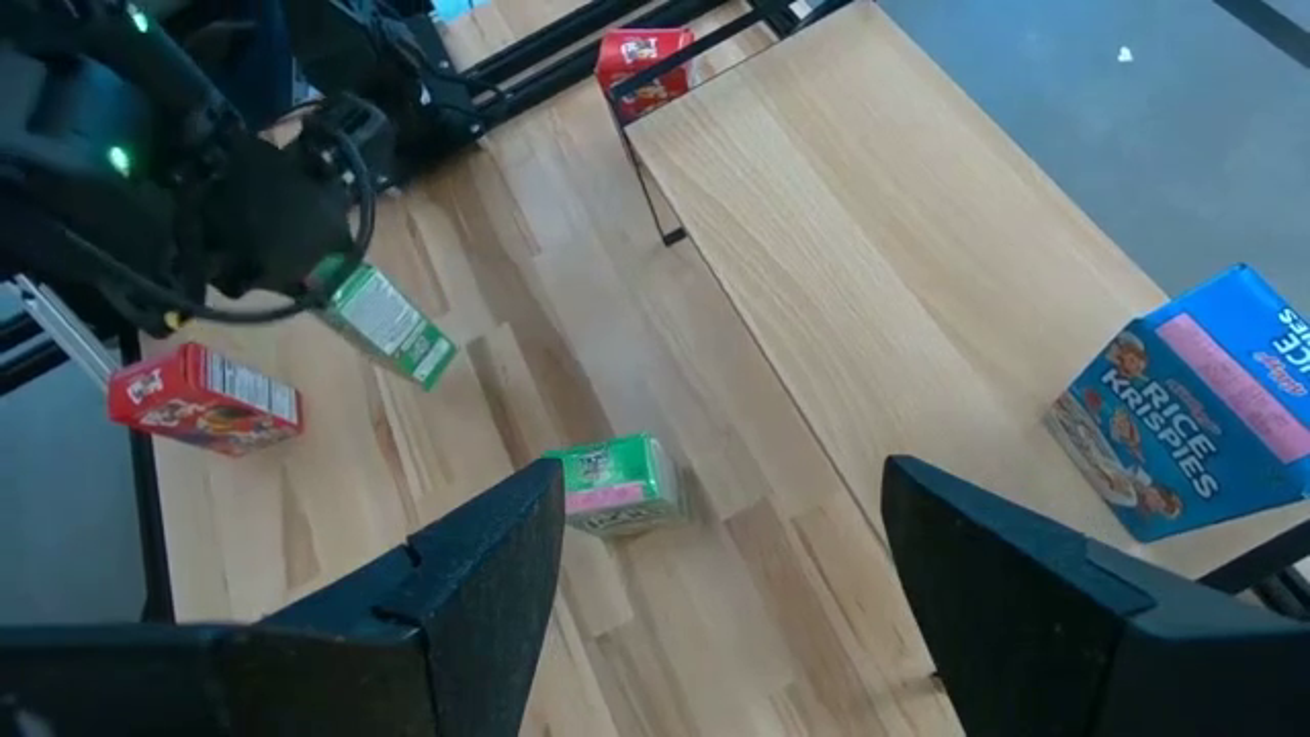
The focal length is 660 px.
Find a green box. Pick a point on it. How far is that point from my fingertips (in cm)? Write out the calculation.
Where the fingertips would meet: pixel (730, 483), depth ~ 10.9 cm
Green box: pixel (371, 314), depth ~ 45.0 cm
Ahead = object depth - fingertip depth = 45.0 - 10.9 = 34.1 cm
Right of the fingertips ~ -21.1 cm
Down from the fingertips ~ -5.7 cm
Distance = sqrt(ahead**2 + right**2 + down**2) = sqrt(34.1**2 + (-21.1)**2 + (-5.7)**2) = 40.5 cm
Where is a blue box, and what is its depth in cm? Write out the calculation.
Pixel: (1180, 418)
Opposite edges: (1147, 315), (1252, 510)
Apparent span = sqrt((1252 - 1147)**2 + (510 - 315)**2) = 221 px
Real span ~ 7.2 cm
Depth = focal length * real span / apparent span = 660 * 7.2 / 221 = 21.5 cm
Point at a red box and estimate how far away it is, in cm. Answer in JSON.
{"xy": [193, 398], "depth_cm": 50.6}
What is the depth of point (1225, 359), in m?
0.213
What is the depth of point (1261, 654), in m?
0.044
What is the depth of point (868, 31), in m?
0.448
